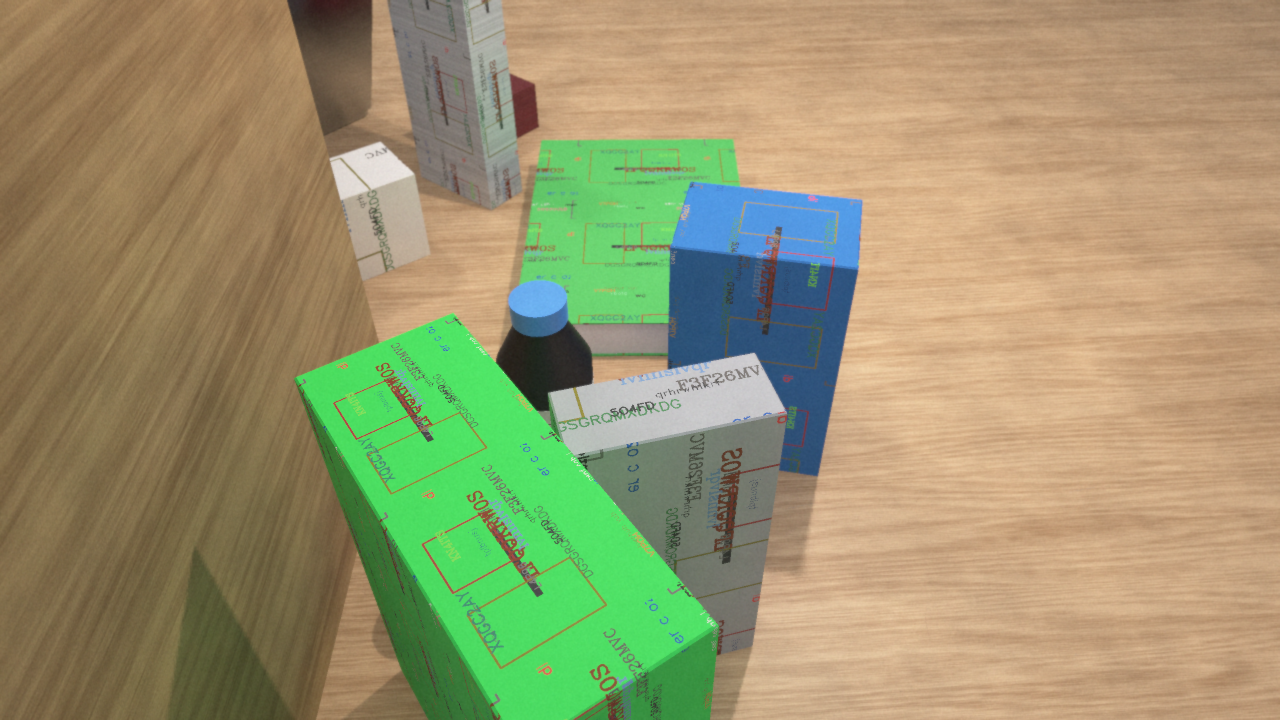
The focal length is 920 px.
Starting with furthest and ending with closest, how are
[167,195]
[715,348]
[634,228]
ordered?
[634,228] > [715,348] > [167,195]

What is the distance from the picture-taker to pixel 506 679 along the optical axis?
0.795ft

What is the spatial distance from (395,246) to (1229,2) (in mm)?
1024

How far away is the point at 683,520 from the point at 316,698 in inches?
8.43

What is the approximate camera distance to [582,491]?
0.29 m

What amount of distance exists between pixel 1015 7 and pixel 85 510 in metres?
1.11

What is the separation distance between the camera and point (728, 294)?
18.89 inches

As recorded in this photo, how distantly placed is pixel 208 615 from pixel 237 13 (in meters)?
0.24

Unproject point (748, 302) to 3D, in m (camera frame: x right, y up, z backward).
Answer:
(0.057, 0.030, -0.481)

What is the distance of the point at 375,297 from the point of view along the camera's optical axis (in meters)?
0.69

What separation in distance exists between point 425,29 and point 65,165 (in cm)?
48.2

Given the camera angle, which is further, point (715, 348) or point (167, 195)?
point (715, 348)

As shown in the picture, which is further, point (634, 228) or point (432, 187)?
point (432, 187)

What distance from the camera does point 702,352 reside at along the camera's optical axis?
1.678ft

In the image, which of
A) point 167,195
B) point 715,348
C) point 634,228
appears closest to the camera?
point 167,195

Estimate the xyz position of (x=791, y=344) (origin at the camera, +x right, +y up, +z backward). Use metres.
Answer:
(0.082, 0.008, -0.494)

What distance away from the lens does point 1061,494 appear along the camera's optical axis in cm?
55.1

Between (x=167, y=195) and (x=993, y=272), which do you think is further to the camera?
(x=993, y=272)

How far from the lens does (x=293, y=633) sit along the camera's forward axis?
1.390 ft

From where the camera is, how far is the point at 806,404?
52.2cm

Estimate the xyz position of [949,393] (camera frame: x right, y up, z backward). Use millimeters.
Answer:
(207, -22, -614)

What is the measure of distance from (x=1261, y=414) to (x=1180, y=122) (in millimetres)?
401

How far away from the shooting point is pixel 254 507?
1.255ft
